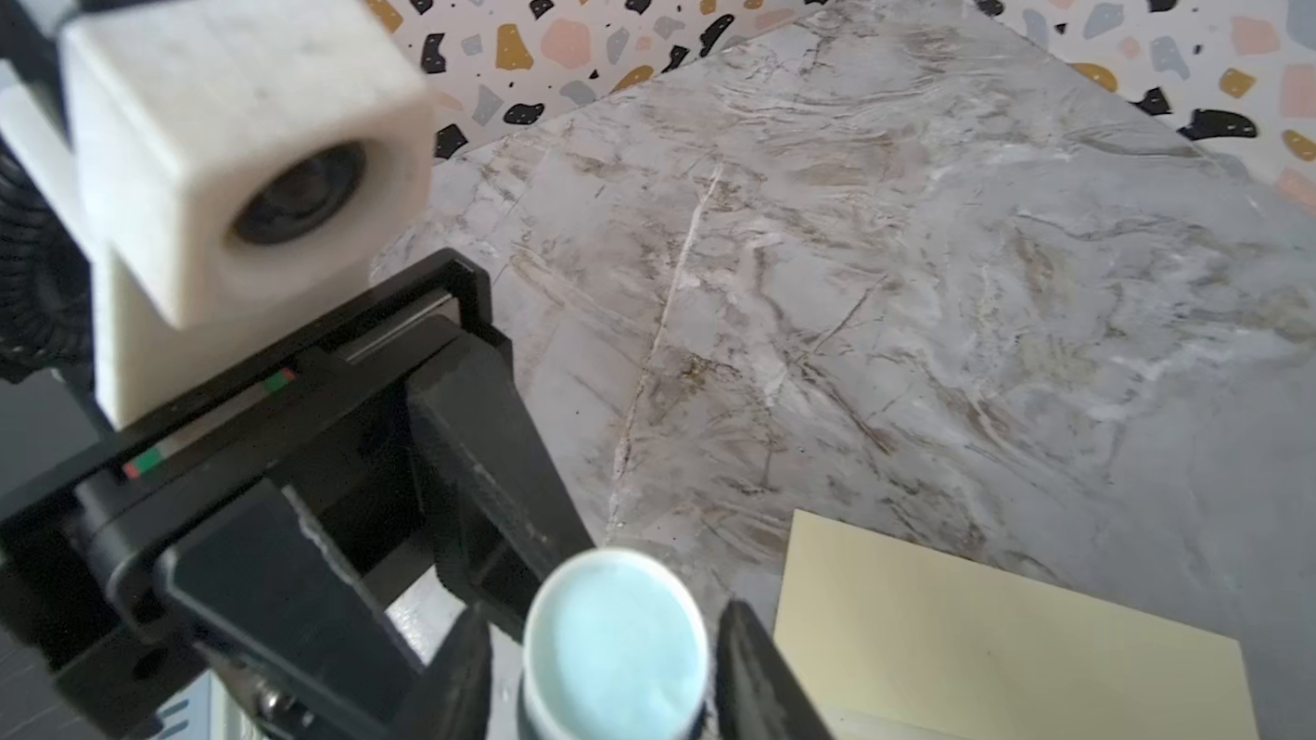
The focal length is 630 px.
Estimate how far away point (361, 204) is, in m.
0.08
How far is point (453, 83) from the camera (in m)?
0.67
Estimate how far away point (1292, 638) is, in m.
0.31
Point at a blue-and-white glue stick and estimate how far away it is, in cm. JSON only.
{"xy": [616, 662], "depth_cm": 7.4}
